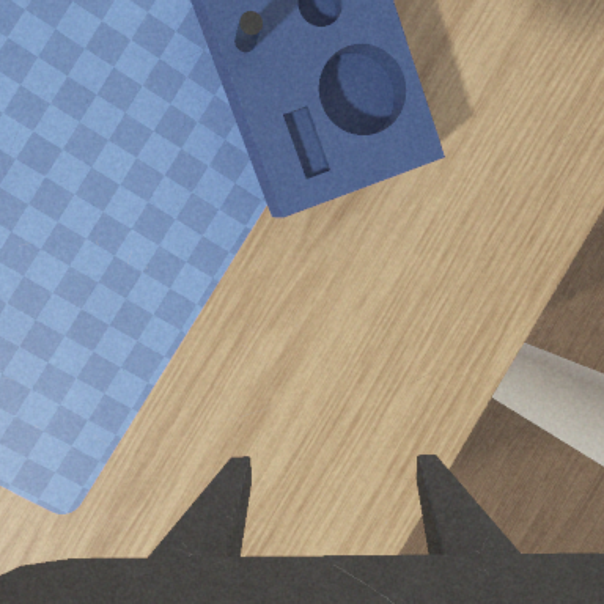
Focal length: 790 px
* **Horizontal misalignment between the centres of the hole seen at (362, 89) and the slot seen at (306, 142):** 46 millimetres
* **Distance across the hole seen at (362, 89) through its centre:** 53 millimetres
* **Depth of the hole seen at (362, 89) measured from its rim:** 30 millimetres
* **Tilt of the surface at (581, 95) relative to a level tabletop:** 0°
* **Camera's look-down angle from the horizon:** 80°
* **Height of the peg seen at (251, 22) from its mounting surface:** 46 millimetres
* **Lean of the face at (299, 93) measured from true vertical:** 90°
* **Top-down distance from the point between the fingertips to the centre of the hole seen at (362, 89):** 149 millimetres
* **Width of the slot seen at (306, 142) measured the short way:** 16 millimetres
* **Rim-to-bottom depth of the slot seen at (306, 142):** 10 millimetres
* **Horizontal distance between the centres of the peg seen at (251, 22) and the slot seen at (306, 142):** 67 millimetres
